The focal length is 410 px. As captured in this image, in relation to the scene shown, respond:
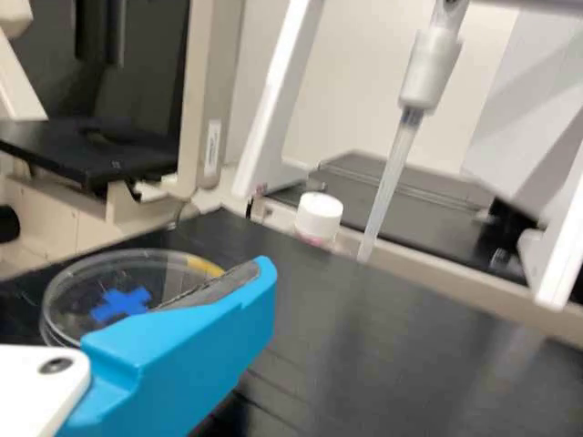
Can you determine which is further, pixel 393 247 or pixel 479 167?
pixel 479 167

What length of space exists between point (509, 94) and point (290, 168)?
0.990 ft

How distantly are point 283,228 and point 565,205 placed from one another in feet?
0.807

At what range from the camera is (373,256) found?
0.398 meters

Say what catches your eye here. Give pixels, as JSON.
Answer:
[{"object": "dish", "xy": [121, 302]}]

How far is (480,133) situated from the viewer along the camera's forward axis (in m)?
0.599

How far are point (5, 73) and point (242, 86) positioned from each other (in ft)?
2.609

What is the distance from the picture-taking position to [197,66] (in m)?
0.352

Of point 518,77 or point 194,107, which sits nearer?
point 194,107

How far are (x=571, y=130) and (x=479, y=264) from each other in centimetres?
14.2

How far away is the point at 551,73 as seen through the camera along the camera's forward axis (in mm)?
429

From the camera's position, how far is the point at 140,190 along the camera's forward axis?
0.425 metres

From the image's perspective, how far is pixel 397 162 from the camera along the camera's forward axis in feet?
1.204

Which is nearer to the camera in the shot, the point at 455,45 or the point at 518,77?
the point at 455,45

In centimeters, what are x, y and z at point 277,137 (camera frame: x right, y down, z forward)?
(-1.4, -8.3, 42.1)

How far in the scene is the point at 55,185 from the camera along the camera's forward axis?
1.490 feet

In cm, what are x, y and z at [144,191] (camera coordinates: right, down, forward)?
(-15.3, -2.8, 42.9)

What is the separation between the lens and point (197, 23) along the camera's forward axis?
1.120 ft
